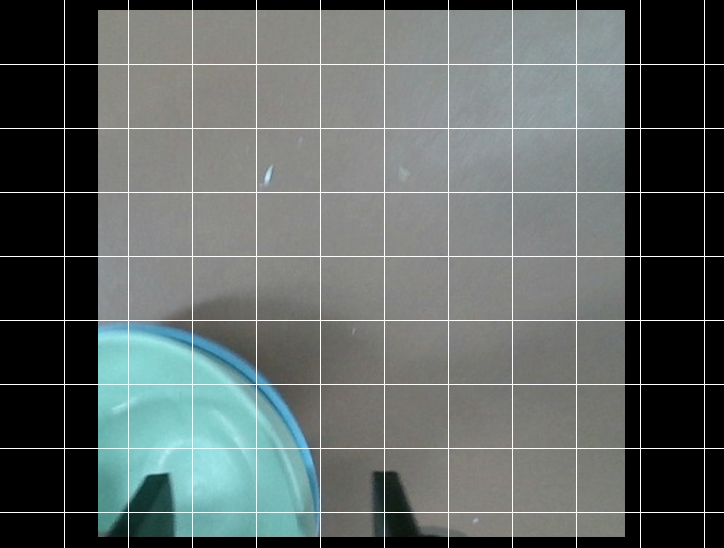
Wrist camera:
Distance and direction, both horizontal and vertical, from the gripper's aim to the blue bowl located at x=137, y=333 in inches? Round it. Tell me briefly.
Slide 2 inches to the left and 2 inches up.

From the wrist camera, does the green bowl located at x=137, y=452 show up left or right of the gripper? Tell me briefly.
Left for the green bowl located at x=137, y=452.

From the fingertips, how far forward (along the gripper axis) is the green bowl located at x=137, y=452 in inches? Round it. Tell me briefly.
2 inches more.

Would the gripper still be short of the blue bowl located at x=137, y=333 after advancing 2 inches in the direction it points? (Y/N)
N.

